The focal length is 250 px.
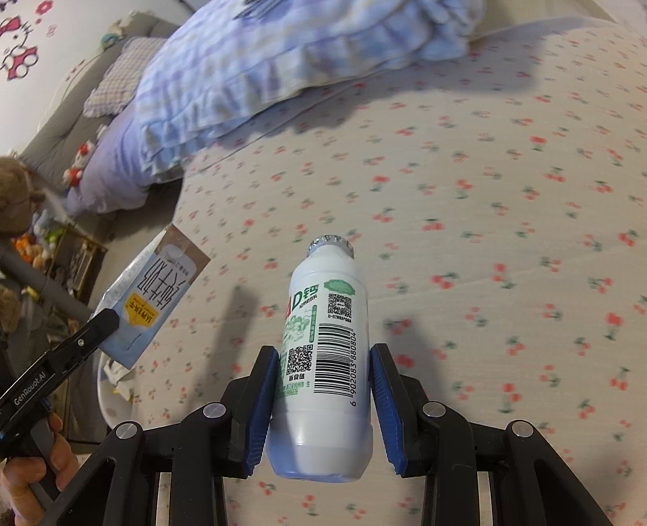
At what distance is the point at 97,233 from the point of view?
1418mm

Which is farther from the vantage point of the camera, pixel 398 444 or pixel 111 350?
pixel 111 350

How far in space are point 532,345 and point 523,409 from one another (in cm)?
4.2

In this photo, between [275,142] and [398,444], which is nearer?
[398,444]

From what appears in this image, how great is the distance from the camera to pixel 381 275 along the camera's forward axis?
21.7cm

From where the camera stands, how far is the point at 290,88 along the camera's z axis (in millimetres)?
281

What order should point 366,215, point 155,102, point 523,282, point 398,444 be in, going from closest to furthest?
point 398,444 → point 523,282 → point 366,215 → point 155,102

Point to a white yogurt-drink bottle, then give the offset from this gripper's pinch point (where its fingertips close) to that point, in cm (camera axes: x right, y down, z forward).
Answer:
(323, 340), offset (-0.1, -1.0, -2.6)

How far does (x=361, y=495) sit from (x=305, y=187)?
28.7 centimetres

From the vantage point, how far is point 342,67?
263 mm

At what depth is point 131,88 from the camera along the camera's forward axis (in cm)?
115.3

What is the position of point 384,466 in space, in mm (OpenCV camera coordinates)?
(41, 133, 156)

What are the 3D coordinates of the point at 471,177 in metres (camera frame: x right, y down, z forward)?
(0.124, -0.077, 0.205)

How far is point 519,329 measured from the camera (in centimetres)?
15.1

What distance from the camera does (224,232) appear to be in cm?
33.7

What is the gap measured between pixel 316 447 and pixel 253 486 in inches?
7.25

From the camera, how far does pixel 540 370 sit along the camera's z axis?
0.13 metres

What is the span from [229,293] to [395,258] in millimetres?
178
